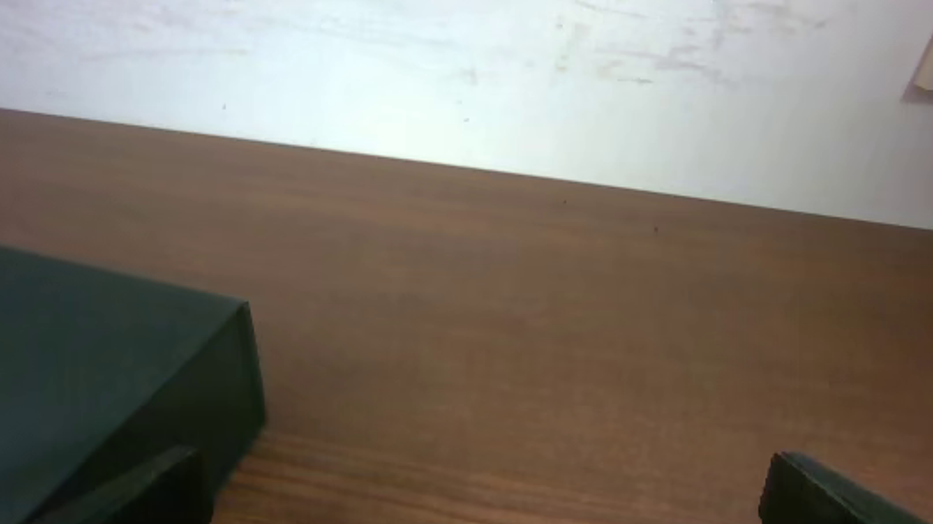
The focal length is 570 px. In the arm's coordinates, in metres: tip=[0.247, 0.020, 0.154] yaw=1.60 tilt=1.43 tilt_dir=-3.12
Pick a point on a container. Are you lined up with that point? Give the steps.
Container: pixel (50, 378)
Spot straight below the gripper: below the image
Gap right in the image ≈ -0.158 m
Gap up in the image ≈ 0.096 m
Image right, in the arm's axes = (cos(yaw), sin(yaw)) = (cos(1.60), sin(1.60)) = (-0.029, 1.000)
Image up, in the arm's axes = (-sin(yaw), cos(yaw)) = (-1.000, -0.029)
Move = gap right × image right + gap up × image up = -0.158 × (-0.029, 1.000) + 0.096 × (-1.000, -0.029) = (-0.091, -0.161) m
Target = tip + move = (0.247, 0.020) + (-0.091, -0.161) = (0.156, -0.141) m
Length of the move = √((-0.091)² + (-0.161)²) = 0.185 m
Lined up (within 0.02 m)? 0.185 ≥ 0.02, so no
